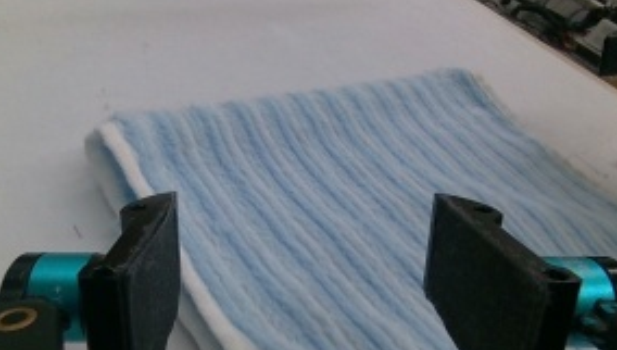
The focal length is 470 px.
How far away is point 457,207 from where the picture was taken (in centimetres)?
9.6

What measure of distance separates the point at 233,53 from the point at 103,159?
0.138m

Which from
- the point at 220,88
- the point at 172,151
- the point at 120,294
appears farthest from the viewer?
the point at 220,88

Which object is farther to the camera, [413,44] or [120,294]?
[413,44]

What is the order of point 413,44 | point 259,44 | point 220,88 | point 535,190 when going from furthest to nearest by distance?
point 413,44 → point 259,44 → point 535,190 → point 220,88

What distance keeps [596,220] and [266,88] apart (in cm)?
19.3

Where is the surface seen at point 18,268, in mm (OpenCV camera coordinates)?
(-47, 15, 71)

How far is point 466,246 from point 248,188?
115 mm

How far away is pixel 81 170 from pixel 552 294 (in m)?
0.158

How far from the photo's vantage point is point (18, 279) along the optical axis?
0.228ft

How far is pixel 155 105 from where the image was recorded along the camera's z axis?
21.6 cm

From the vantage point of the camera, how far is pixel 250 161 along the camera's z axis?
20.3 centimetres

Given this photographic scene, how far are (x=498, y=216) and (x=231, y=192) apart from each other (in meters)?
0.115

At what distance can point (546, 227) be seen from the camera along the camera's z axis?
24.9 cm

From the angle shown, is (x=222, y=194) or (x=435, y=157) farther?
(x=435, y=157)

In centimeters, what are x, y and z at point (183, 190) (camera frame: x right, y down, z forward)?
(-4.8, 0.6, 17.5)

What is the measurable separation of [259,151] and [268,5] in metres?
0.178

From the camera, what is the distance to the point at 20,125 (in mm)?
175

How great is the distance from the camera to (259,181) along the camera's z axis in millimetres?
198

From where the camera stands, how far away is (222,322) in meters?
0.137

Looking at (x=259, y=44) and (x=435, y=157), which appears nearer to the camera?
(x=435, y=157)

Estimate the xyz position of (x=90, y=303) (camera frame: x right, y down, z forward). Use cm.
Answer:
(-3.2, 1.9, 6.5)

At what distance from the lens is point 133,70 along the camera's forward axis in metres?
0.229
